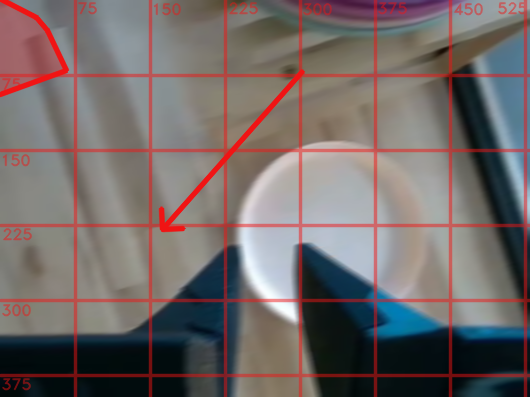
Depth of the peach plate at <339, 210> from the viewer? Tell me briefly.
Estimated at 375 mm.
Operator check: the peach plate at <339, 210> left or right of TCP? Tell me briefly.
Right.
